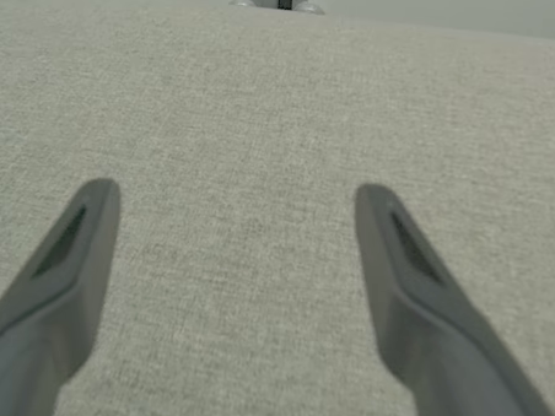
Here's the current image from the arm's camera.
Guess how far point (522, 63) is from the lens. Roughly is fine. 33 centimetres or so.
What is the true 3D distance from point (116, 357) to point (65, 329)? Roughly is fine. That's roughly 10 centimetres.
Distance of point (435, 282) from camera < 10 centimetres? Yes.
